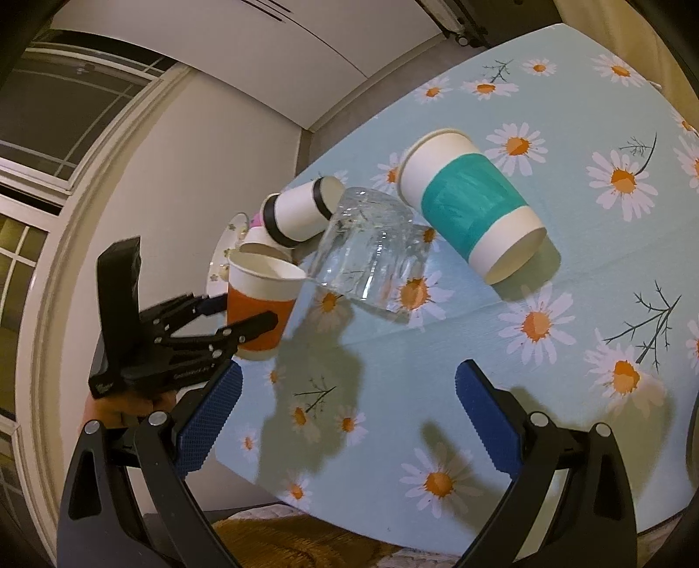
[request] checking depth order, the spot at pixel (361, 63) or the spot at pixel (278, 505) nearer the camera?
[A] the spot at pixel (361, 63)
[B] the spot at pixel (278, 505)
[reply] [B]
[request] What's the camera depth reading for the spot at pixel (538, 338)?
[A] 69 millimetres
[B] 276 millimetres
[C] 138 millimetres
[reply] [C]
[request] So how much further back is the spot at pixel (330, 439) than the spot at pixel (526, 140), then?
[A] 165 millimetres
[B] 76 millimetres
[C] 358 millimetres
[reply] [B]
[request] What's the camera's distance to the spot at pixel (538, 182)?
[A] 90 millimetres
[B] 265 millimetres
[C] 454 millimetres
[D] 155 millimetres
[reply] [D]
[request] i need the depth for the spot at pixel (395, 80)
[A] 1023 millimetres
[B] 657 millimetres
[reply] [A]
